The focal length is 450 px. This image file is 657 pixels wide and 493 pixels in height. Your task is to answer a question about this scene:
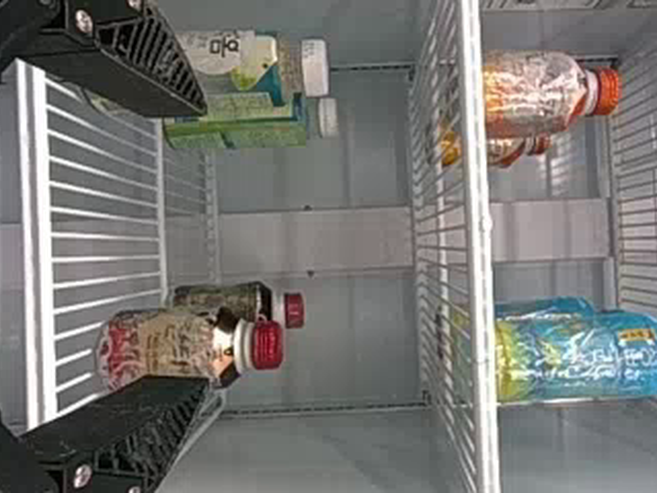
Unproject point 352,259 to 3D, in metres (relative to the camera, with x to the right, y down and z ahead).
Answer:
(0.034, 0.018, 0.627)

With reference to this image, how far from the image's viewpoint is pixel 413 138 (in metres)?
0.60

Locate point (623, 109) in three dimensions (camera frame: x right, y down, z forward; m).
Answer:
(0.397, -0.185, 0.562)

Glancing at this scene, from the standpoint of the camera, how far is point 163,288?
46.3 cm

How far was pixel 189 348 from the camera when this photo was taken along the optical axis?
34.0 cm

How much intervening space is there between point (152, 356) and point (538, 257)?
497mm

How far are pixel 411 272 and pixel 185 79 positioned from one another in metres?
0.50

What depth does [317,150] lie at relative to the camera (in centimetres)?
64.5

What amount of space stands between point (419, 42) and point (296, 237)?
0.30 meters

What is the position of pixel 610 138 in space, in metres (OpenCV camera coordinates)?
(0.392, -0.150, 0.581)

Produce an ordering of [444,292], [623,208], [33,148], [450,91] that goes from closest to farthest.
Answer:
[33,148], [450,91], [444,292], [623,208]

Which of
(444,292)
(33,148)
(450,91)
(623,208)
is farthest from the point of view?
(623,208)

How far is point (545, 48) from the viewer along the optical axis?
0.55 m

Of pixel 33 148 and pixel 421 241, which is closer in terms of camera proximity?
pixel 33 148

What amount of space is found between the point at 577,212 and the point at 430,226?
0.697 feet

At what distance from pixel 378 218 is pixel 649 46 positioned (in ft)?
1.33

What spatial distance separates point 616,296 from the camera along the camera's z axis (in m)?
0.58

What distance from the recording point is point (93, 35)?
0.13 m

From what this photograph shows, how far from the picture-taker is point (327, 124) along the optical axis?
46.2 cm

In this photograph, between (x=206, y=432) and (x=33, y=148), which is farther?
(x=206, y=432)

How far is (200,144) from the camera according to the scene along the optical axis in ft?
1.60

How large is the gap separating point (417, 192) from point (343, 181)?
10.9 centimetres

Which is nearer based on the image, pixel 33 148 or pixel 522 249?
pixel 33 148
